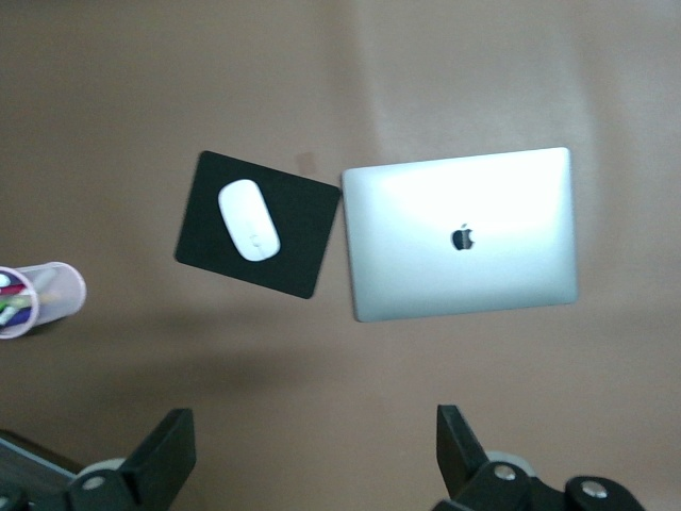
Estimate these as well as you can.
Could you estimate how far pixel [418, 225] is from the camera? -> Approx. 55.8 cm.
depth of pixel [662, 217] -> Approx. 54.9 cm.
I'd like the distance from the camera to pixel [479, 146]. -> Approx. 55.2 cm.
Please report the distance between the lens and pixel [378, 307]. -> Approx. 57.1 cm.
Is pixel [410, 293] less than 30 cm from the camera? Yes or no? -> No.
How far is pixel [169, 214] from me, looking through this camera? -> Approx. 57.8 cm.
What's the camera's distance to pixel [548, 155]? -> Approx. 54.4 cm.
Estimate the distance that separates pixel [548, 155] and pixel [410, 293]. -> Approx. 25.9 cm.
